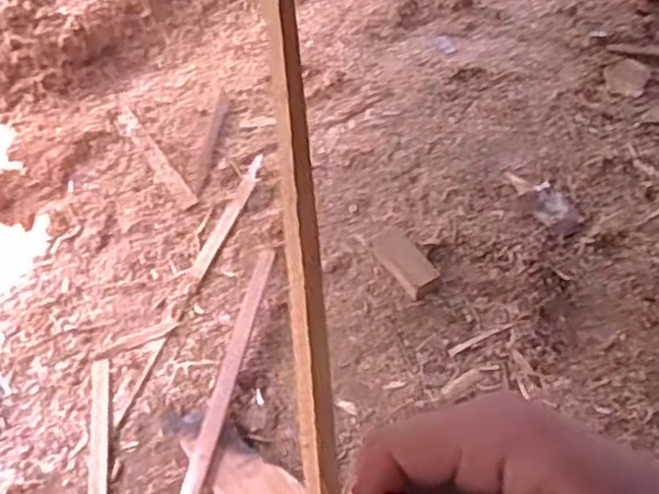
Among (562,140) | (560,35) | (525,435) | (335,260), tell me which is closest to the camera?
(525,435)

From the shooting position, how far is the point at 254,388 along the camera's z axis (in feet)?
2.975

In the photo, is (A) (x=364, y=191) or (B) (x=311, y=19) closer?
(A) (x=364, y=191)

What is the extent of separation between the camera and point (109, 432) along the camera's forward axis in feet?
2.938

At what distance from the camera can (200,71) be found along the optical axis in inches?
54.05

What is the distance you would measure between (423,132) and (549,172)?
8.38 inches

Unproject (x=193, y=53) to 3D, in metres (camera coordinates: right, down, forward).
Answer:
(-0.261, -0.373, 1.400)

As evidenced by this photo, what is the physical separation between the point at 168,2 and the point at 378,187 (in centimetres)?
64.6

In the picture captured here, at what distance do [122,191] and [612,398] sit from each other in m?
0.776

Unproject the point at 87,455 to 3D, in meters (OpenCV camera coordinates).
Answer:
(-0.291, 0.252, 0.880)

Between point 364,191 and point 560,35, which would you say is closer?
point 364,191

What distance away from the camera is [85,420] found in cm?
91.1

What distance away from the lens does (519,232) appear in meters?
1.021

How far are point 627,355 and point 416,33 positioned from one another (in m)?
0.788

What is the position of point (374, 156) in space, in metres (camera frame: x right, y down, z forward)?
(0.073, -0.146, 1.160)

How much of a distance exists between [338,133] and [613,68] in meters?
0.491

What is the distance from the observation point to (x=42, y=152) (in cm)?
119.1

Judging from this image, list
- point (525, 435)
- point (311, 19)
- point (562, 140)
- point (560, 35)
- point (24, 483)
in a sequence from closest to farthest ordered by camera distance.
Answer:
1. point (525, 435)
2. point (24, 483)
3. point (562, 140)
4. point (560, 35)
5. point (311, 19)

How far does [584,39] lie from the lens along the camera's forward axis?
1.282 metres

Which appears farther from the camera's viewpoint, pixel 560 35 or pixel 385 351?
pixel 560 35

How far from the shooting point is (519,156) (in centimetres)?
113.4

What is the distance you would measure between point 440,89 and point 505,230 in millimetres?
349

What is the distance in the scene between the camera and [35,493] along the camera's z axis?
0.853 m
